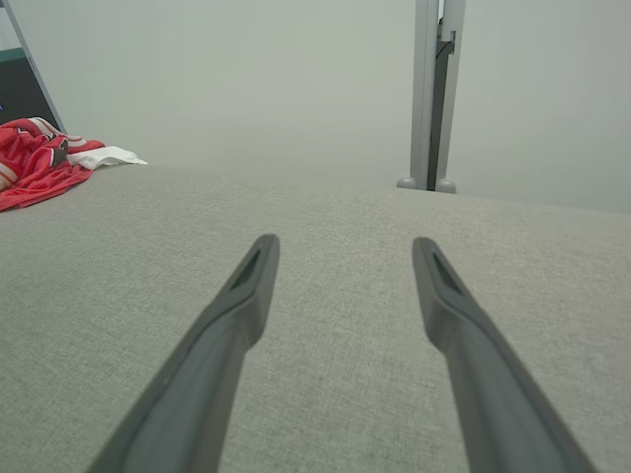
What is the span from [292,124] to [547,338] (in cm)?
63.3

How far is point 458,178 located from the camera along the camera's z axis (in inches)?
25.00

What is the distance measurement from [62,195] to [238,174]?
0.228 metres

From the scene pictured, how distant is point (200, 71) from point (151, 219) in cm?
50.9

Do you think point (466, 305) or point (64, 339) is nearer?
point (466, 305)

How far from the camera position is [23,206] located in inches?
17.63

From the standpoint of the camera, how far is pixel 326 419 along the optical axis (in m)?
0.170

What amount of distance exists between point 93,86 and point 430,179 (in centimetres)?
87.0

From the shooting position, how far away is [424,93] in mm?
578

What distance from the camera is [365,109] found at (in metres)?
0.634

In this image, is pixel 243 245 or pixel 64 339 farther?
pixel 243 245

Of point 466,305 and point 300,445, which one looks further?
point 300,445

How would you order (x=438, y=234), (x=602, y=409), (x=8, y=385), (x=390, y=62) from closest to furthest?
(x=602, y=409)
(x=8, y=385)
(x=438, y=234)
(x=390, y=62)

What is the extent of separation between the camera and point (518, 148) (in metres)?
0.557

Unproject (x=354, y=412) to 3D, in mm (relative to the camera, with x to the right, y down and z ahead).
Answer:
(19, 89, 171)

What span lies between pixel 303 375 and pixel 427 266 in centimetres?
12.8

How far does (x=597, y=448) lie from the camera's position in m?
0.139

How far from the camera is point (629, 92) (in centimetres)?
44.4

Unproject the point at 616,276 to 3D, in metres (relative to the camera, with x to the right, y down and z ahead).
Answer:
(0.219, 0.029, 0.224)

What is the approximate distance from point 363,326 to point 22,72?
6.779ft

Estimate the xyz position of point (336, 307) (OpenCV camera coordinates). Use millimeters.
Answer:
(14, 47, 230)

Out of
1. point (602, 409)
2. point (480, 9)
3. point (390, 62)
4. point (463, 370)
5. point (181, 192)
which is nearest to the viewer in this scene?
point (463, 370)

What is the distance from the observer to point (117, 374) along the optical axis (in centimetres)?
21.1
